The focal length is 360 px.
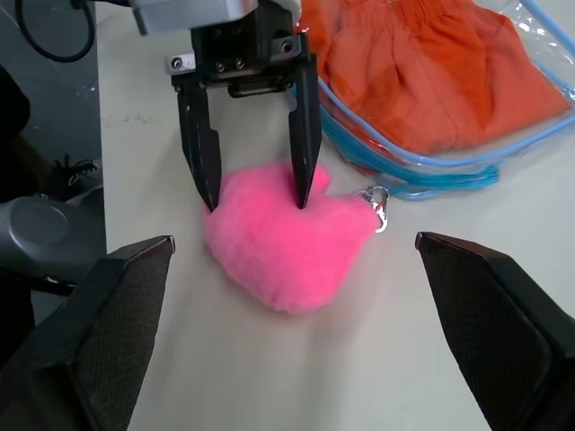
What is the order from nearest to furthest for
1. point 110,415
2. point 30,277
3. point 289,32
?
point 110,415 → point 289,32 → point 30,277

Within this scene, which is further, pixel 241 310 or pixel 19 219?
pixel 19 219

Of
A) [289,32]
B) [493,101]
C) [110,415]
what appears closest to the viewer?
[110,415]

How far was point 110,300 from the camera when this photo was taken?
0.212 ft

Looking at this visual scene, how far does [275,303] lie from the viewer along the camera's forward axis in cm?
18.5

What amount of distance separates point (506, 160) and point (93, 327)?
0.279m

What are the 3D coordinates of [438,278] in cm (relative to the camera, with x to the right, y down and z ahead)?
(4.1, 1.7, 9.3)

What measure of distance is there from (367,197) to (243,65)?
0.112m

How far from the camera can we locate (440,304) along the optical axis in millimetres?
91

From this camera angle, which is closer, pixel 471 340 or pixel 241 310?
pixel 471 340

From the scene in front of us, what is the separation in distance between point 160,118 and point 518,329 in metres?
0.270

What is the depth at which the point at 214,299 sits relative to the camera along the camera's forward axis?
20.3 centimetres

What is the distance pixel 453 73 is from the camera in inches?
10.27

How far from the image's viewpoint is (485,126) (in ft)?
0.811

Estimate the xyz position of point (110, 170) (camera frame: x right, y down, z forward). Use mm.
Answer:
(-124, -32, 253)

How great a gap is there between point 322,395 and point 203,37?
7.60 inches

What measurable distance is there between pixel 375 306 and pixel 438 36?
0.218 meters

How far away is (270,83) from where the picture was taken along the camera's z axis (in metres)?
0.199

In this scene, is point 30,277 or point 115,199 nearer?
point 115,199

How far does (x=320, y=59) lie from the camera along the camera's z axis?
10.26 inches

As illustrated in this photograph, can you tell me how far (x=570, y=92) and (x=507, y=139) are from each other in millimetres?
105

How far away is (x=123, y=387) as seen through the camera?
2.68 inches

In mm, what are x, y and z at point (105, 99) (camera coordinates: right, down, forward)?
(-146, -96, 289)
